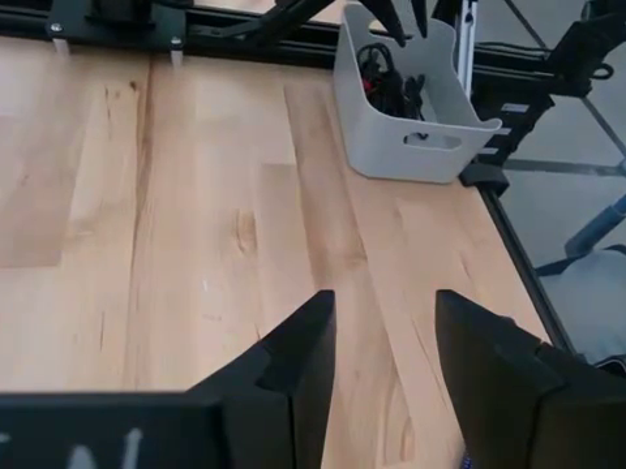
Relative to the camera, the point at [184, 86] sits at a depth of 17.7 inches.
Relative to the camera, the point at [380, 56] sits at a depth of 19.7 inches.
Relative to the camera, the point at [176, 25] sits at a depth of 18.2 inches.
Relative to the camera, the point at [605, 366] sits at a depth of 11.7 inches.
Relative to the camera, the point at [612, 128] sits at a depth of 90.1 inches.
